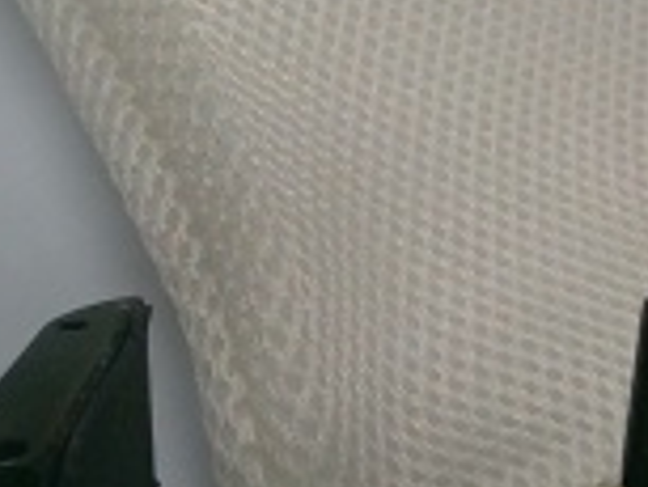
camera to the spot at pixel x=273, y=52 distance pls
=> Approximately 183 mm
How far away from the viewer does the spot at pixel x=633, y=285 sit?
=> Approximately 178 mm
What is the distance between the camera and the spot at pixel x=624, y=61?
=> Approximately 206 mm
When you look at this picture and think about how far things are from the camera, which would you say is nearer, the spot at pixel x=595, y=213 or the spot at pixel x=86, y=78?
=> The spot at pixel x=86, y=78
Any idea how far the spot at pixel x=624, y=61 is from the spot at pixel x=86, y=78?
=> Approximately 117 mm
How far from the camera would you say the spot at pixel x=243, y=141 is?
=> Approximately 166 mm
